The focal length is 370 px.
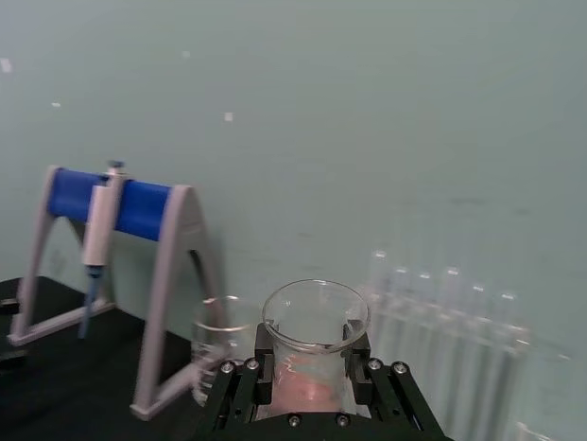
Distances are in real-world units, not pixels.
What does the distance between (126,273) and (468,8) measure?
65.0 centimetres

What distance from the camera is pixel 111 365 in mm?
535

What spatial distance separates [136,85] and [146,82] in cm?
2.3

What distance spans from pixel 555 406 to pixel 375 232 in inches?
9.43

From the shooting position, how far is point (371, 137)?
1.327 ft

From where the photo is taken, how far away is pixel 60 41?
66.4 centimetres

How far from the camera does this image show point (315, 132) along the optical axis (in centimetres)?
43.8

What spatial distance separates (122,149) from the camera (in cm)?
62.6

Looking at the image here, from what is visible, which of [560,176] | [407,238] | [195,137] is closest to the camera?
[560,176]

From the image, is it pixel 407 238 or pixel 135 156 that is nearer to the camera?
pixel 407 238

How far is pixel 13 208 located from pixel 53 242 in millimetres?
178

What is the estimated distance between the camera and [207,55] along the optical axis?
50.1 centimetres

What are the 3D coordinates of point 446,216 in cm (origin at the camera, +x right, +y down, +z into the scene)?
(15.6, -0.4, 37.8)

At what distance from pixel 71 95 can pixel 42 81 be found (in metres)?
0.100

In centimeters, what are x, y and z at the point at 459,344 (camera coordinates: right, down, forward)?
(17.4, 13.0, 38.8)

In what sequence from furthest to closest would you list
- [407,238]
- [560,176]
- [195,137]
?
[195,137], [407,238], [560,176]

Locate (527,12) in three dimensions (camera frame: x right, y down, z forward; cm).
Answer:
(20.2, -17.9, 31.7)

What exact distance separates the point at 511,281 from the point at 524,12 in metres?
0.242

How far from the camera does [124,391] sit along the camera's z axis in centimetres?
48.6

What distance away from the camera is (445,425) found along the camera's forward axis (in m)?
0.414

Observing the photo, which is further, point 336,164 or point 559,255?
point 336,164

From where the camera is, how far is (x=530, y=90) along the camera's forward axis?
0.324 meters

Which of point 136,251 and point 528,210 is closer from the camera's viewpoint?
point 528,210
